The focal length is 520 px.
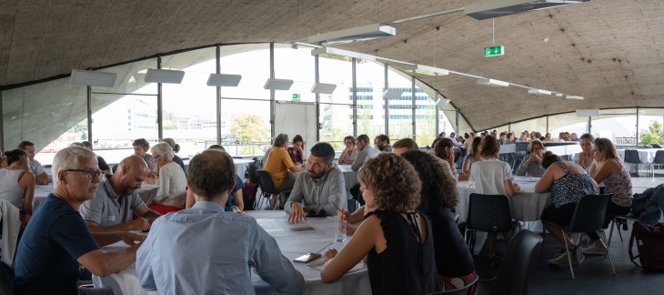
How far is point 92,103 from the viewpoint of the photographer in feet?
41.9

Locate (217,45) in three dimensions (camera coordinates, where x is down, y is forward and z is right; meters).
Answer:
(-2.84, 14.55, -3.17)

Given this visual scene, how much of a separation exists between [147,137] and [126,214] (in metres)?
11.1

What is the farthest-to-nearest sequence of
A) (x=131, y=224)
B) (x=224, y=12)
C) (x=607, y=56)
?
(x=607, y=56) → (x=224, y=12) → (x=131, y=224)

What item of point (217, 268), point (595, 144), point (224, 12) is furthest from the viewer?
point (224, 12)

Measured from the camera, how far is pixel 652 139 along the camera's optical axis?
76.8ft

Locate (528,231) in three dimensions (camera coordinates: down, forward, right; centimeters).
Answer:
(45, 281, 106)

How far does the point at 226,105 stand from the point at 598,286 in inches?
473

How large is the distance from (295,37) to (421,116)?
834cm

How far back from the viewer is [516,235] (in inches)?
113

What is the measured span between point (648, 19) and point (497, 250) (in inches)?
463

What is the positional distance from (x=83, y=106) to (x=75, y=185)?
1135 cm

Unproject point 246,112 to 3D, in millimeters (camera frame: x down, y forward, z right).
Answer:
(-1030, 15422, -2501)

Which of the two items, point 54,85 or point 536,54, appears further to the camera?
point 536,54

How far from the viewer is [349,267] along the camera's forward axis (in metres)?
2.29

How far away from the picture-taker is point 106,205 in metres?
3.28

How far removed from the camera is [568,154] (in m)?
13.5

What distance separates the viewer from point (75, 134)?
1256cm

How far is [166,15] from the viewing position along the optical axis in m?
10.1

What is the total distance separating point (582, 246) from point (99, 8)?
26.3 feet

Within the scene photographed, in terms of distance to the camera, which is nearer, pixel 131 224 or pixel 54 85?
pixel 131 224

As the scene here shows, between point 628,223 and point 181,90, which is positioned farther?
point 181,90

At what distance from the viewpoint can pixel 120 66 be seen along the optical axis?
509 inches
